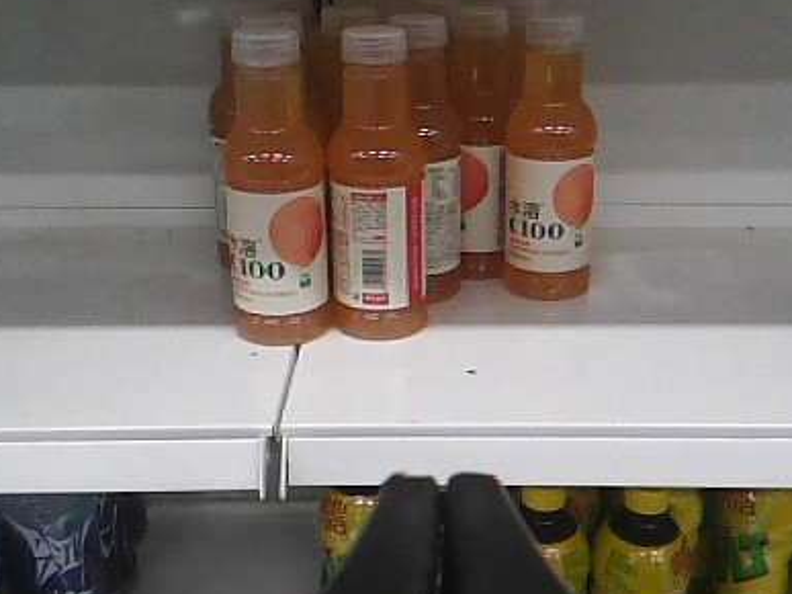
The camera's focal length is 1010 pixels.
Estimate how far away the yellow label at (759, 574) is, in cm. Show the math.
Physical size ≈ 5.8 cm
Opposite edges: (710, 572), (788, 576)
Apparent size = √((788 − 710)² + (576 − 572)²) = 78 px
Distance from the camera = focal length × physical size ÷ apparent size = 1010 × 5.8 ÷ 78 = 75.1 cm
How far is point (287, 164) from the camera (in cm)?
62.4
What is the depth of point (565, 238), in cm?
72.1
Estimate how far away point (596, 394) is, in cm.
61.0
